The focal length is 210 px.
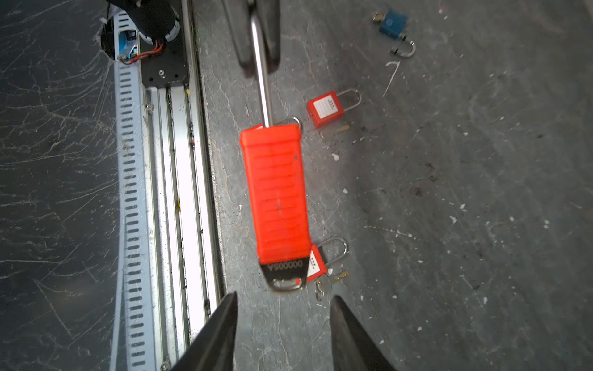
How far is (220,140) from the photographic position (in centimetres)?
32.8

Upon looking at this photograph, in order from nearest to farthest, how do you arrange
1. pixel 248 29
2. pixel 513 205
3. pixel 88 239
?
pixel 248 29, pixel 88 239, pixel 513 205

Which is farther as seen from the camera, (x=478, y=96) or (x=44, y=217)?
(x=478, y=96)

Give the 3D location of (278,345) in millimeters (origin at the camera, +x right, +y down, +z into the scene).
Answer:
(-6, 204, 286)

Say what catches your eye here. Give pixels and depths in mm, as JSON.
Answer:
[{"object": "blue padlock", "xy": [393, 22], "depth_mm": 352}, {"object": "loose key", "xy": [342, 128], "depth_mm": 335}]

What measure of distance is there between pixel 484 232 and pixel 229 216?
15.17 inches

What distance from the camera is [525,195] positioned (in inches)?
12.76

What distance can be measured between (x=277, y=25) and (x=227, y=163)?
0.265 metres

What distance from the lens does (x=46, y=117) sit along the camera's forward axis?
32.7 centimetres

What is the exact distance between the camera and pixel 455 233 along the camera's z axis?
12.33 inches

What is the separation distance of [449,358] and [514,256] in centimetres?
16.9

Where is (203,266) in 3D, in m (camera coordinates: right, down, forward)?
(-0.117, 0.111, 0.305)

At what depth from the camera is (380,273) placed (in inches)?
11.91

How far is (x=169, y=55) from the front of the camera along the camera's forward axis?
1.118ft

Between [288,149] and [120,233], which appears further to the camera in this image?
[120,233]

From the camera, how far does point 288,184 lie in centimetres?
7.4

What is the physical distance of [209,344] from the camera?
0.065m

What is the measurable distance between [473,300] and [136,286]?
47.9cm
